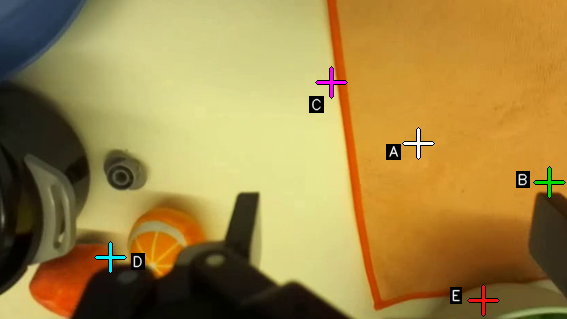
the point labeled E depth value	0.33 metres.
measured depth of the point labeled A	0.34 metres.
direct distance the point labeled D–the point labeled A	0.24 metres.
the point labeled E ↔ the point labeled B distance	0.10 metres.
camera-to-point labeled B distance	0.35 metres.
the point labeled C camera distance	0.33 metres.
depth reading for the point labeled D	0.37 metres.
